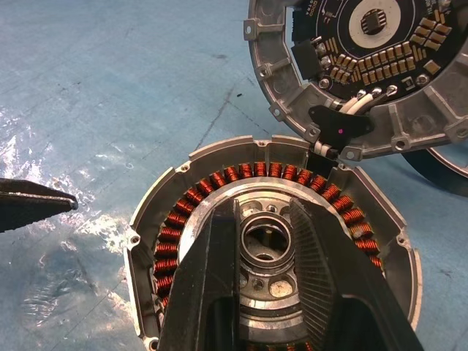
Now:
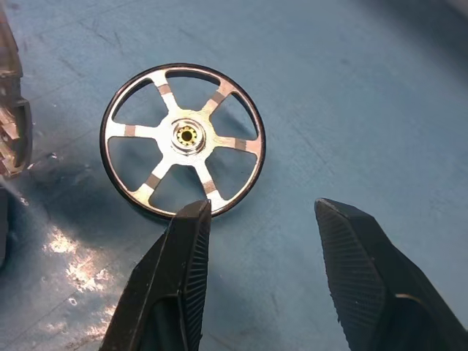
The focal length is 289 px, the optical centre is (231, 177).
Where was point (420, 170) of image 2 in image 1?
out of view
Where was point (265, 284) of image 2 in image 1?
out of view
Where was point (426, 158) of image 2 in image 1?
out of view
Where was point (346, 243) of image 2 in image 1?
on the gripper
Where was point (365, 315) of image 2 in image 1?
on the gripper
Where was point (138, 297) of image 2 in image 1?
on the gripper
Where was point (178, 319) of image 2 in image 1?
on the gripper
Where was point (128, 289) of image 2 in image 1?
on the gripper
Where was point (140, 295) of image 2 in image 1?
on the gripper
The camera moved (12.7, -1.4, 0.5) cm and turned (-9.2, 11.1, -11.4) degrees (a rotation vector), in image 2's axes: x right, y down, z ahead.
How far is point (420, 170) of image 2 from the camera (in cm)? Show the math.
In image 1: out of view, so can't triangulate
Estimated depth ≈ 21.3 cm
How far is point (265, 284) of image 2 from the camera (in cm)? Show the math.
In image 1: out of view, so can't triangulate
Estimated depth ≈ 15.0 cm
